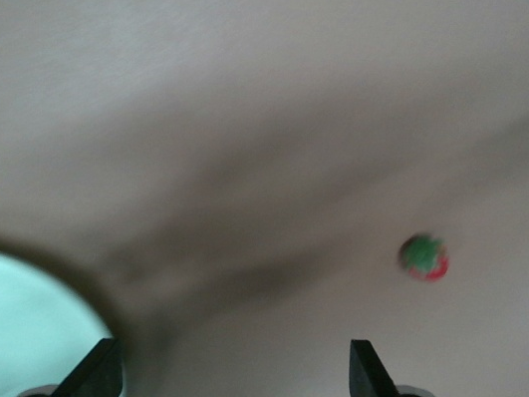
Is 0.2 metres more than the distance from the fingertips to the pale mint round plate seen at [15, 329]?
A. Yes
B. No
A
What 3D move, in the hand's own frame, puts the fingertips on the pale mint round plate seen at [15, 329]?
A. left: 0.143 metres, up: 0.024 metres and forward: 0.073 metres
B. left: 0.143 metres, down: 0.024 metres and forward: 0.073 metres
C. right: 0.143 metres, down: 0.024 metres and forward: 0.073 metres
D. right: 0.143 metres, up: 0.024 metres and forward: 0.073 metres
B
